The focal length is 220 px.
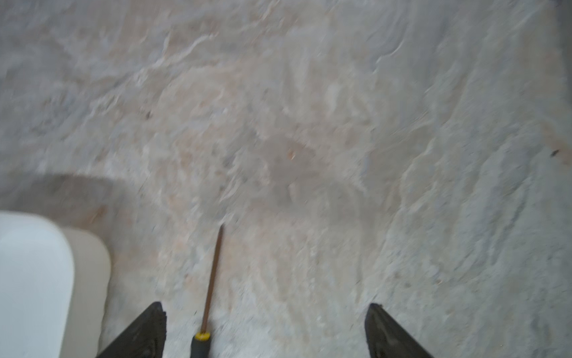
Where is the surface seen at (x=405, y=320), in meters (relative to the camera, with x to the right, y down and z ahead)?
(0.119, 0.132, 0.233)

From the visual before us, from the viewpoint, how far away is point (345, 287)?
0.24 meters

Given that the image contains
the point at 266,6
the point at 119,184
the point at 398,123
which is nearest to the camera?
the point at 119,184

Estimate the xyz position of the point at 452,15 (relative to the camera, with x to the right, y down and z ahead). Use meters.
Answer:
(0.225, -0.208, 0.320)

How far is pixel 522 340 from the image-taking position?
235 millimetres

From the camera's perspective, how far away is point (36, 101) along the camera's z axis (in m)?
0.26

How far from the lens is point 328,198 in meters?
0.26

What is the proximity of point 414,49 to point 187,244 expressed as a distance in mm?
361

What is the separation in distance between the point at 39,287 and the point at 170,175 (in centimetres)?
16.9

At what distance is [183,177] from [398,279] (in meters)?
0.26

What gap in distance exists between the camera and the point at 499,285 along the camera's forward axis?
24.5 centimetres

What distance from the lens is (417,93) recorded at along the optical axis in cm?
28.9

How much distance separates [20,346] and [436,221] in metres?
0.45

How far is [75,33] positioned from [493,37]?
0.56 metres

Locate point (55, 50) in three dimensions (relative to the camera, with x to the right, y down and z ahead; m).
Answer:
(-0.303, -0.157, 0.274)

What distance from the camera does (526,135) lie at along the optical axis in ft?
0.93

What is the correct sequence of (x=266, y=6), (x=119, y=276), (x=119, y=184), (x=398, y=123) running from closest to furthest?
(x=119, y=276)
(x=119, y=184)
(x=398, y=123)
(x=266, y=6)

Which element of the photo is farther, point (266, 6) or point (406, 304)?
point (266, 6)

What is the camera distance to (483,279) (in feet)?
0.80

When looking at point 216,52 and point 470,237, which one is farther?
point 216,52

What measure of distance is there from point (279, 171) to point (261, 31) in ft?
0.60

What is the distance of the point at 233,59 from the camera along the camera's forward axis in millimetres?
288

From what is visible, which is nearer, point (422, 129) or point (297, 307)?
point (297, 307)
